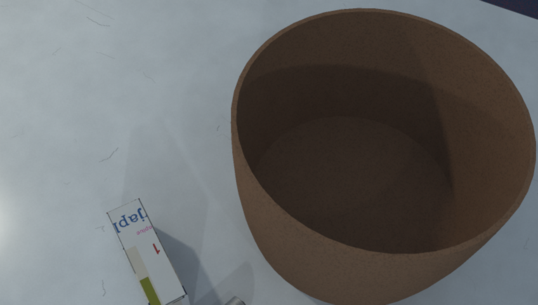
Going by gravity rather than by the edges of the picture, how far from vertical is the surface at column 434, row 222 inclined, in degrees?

90

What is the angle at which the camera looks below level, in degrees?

58

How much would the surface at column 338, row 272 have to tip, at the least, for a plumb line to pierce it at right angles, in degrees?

88

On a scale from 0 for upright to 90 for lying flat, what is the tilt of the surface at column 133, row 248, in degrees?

90

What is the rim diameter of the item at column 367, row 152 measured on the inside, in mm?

151

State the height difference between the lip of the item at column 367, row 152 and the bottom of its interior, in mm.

93

